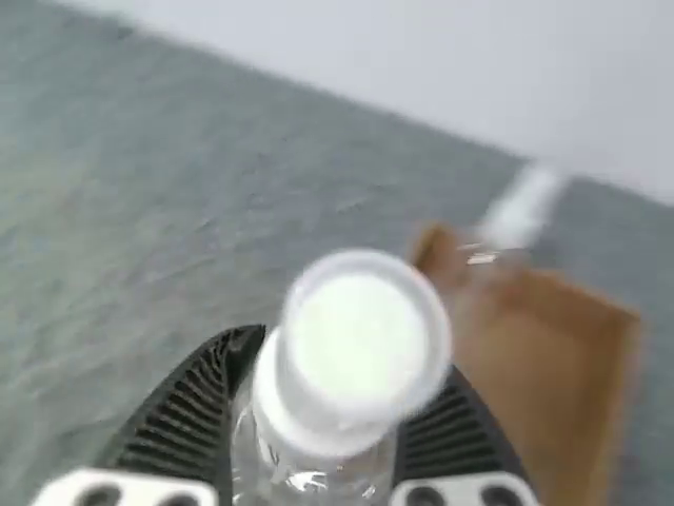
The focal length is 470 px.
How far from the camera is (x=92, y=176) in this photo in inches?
18.51

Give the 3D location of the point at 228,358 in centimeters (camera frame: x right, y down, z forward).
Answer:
(-2.7, 2.4, 11.0)

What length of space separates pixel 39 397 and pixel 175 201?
20.5 cm

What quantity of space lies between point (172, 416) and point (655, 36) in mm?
501

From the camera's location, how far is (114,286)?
40.1 cm

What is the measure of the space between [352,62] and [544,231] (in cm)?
29.4

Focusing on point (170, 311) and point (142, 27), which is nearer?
point (170, 311)

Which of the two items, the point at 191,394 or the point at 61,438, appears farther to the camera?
the point at 61,438

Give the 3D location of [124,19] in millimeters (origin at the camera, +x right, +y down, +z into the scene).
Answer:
(-288, -305, 620)

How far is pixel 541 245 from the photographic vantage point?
1.576 ft

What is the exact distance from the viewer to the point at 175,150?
50.3 centimetres

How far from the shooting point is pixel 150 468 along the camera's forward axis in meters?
0.080

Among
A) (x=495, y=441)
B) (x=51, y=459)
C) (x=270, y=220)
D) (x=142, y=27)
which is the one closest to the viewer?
(x=495, y=441)

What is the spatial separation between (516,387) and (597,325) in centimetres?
8.4

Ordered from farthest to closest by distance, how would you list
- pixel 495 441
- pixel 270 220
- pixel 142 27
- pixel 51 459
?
1. pixel 142 27
2. pixel 270 220
3. pixel 51 459
4. pixel 495 441

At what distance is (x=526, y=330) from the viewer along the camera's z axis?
404 millimetres

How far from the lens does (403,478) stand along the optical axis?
83mm

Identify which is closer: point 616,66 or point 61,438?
point 61,438

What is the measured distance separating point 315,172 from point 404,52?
0.578 ft

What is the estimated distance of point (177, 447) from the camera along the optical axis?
0.280 ft

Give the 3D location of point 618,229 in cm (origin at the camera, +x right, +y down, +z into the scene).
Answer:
(28.3, -2.5, 49.4)

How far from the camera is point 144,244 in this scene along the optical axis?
430 mm

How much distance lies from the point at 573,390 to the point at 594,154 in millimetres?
303
